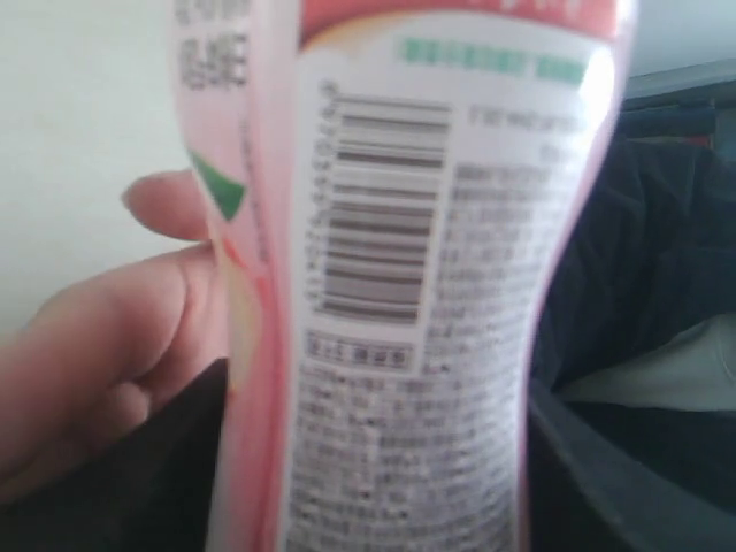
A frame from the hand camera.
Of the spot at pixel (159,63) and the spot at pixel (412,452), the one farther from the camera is the spot at pixel (159,63).
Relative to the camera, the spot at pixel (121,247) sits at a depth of 23.4 centimetres.
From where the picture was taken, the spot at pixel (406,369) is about 6.5 centimetres away.
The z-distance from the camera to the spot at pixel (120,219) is 23.5 centimetres.
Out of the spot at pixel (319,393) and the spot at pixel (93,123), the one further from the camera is the spot at pixel (93,123).
